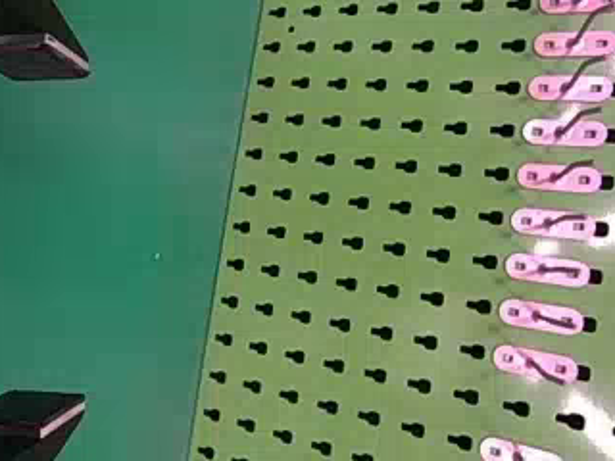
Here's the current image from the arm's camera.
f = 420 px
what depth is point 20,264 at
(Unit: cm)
32.4 cm from the camera.

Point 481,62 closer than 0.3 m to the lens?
No

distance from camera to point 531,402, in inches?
Approximately 19.8 in.

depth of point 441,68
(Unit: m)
It's about 0.581 m away.

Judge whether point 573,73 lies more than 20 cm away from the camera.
Yes

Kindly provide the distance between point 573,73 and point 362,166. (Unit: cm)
That's roughly 28.7 cm.

